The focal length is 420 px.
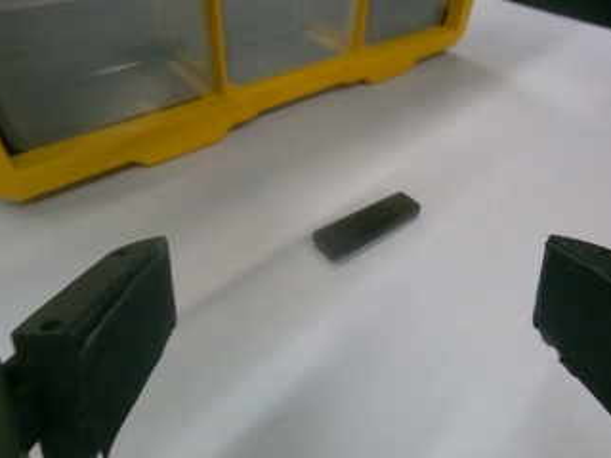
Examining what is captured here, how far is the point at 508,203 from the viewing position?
243 mm

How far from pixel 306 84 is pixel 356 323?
0.187m

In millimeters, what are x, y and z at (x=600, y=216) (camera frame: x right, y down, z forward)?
(173, -7, 239)

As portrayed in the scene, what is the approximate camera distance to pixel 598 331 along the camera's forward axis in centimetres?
7.7

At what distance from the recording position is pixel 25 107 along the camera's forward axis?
197 mm

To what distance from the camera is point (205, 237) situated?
0.208 m

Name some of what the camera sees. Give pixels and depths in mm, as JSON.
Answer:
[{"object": "little black bar", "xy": [367, 226], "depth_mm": 211}]

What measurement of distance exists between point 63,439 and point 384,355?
0.128m

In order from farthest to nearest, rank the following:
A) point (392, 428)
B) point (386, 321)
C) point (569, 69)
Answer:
1. point (569, 69)
2. point (386, 321)
3. point (392, 428)

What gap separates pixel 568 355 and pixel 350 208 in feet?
0.500

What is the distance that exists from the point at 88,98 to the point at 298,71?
0.457 ft

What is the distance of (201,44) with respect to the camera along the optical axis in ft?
0.776

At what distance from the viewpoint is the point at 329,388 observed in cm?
15.8

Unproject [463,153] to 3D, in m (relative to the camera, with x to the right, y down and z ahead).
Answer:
(0.106, -0.051, 0.277)

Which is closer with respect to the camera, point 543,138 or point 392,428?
point 392,428

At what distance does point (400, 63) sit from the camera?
0.348 metres

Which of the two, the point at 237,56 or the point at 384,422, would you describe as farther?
the point at 237,56

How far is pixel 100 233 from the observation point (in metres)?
0.205
